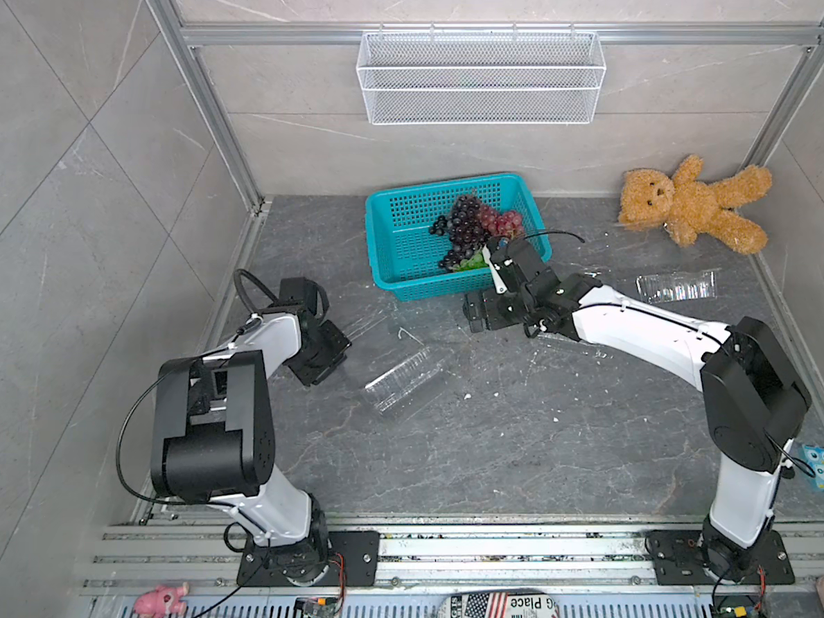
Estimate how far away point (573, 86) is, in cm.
90.1
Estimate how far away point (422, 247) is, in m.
1.13
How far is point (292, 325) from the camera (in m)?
0.67
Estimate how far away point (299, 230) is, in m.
1.18
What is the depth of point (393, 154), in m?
1.17
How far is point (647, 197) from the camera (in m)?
1.12
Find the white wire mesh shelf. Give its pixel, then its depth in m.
(563, 84), 0.901 m
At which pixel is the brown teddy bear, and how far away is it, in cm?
(651, 199), 111.3 cm
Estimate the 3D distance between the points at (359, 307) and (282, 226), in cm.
30.7
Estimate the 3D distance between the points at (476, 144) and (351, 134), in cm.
28.2
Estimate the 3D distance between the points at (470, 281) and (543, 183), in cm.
36.1
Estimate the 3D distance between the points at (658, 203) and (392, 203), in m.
0.58
